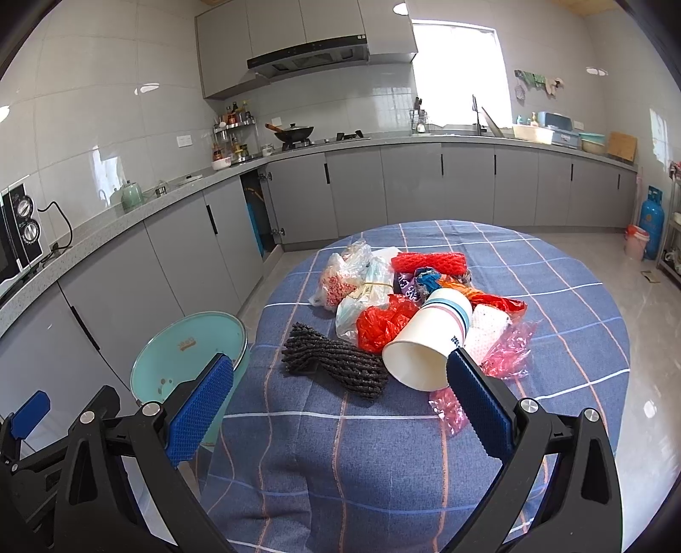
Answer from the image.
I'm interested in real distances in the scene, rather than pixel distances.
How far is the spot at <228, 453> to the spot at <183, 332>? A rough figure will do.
Straight line: 261 mm.

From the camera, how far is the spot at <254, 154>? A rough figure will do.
It's roughly 2196 mm from the lens.

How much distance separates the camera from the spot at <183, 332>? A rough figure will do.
Approximately 433 mm.

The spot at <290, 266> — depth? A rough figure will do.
The spot at <290, 266> sits about 1884 mm away.

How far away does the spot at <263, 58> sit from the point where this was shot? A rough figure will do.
Depth: 1364 mm.

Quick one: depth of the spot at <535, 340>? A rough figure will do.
251 mm or so.

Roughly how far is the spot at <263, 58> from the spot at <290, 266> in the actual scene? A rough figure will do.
1625 mm or so.

